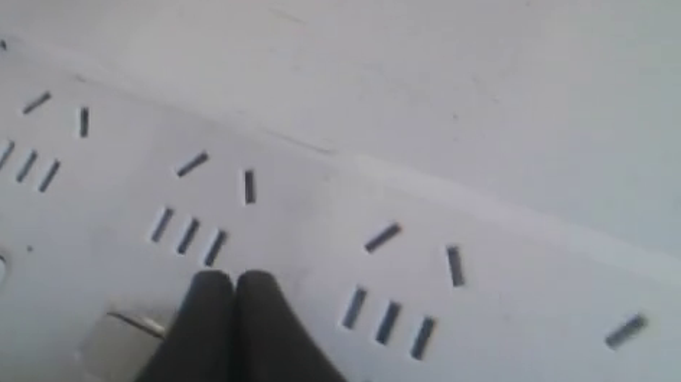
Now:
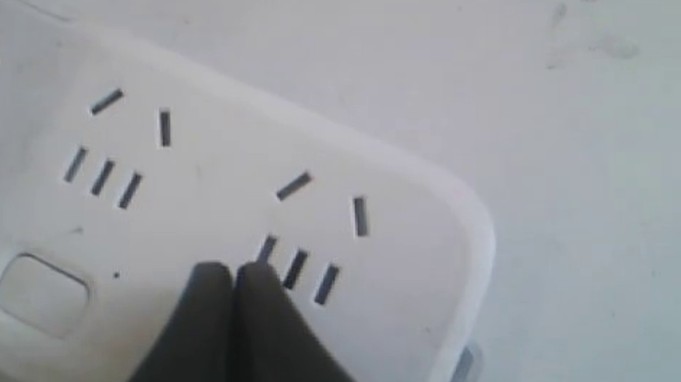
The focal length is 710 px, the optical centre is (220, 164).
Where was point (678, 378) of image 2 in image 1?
out of view
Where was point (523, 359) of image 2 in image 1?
out of view
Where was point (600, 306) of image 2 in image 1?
out of view
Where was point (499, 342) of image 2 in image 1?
out of view
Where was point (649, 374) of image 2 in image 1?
out of view
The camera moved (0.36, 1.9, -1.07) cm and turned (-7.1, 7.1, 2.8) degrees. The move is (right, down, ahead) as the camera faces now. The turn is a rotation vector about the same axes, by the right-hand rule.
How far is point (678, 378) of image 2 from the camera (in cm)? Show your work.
In image 1: out of view, so can't triangulate
Depth by eye ≈ 14.3 cm
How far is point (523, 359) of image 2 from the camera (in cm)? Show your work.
In image 1: out of view, so can't triangulate
Depth by eye ≈ 14.7 cm
